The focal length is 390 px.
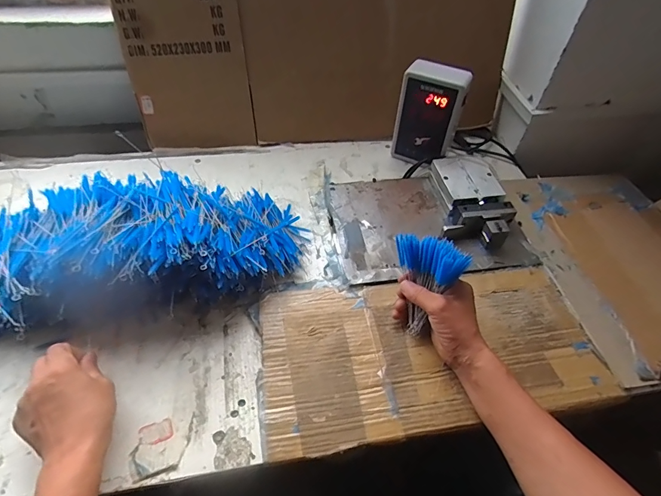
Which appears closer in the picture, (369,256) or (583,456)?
(583,456)

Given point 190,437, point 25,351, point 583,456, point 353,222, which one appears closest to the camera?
point 583,456

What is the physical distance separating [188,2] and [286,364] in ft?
2.124

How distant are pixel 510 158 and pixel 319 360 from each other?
598mm

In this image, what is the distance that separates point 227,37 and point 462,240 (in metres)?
0.564

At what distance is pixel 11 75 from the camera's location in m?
0.758

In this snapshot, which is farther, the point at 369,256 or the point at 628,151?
the point at 628,151

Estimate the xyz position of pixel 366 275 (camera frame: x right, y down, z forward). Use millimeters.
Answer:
(55, 42, 595)

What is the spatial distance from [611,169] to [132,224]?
3.518ft

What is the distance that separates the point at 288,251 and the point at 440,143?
0.372 m

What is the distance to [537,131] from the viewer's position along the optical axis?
100.3cm

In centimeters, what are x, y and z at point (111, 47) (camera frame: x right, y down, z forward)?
(-42.0, -38.5, 74.4)

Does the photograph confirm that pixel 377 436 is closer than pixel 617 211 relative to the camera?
Yes

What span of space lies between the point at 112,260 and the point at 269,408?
0.257m

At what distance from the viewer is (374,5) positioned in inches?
28.97

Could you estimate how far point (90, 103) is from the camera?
81.9 cm

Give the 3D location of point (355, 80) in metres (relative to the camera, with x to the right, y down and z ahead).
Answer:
(0.053, -0.353, 0.819)

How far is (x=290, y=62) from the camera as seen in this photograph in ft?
2.558

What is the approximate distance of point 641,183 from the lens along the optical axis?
2.987ft

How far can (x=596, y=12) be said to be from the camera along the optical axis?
63.3 centimetres

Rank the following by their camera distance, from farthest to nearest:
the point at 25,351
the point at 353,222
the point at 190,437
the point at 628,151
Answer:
1. the point at 628,151
2. the point at 353,222
3. the point at 25,351
4. the point at 190,437

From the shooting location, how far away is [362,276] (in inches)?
23.36

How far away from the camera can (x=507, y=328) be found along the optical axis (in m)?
0.557
